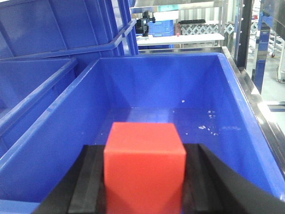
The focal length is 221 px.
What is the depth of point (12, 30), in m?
0.654
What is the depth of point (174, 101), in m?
0.656
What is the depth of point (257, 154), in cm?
27.5
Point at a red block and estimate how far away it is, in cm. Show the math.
Position in the image: (144, 167)
Endpoints: (103, 168), (185, 168)
Apparent size = 185 - 103 = 82 px
Actual size ~ 3.1 cm
Distance = focal length * actual size / apparent size = 221 * 3.1 / 82 = 8.4 cm
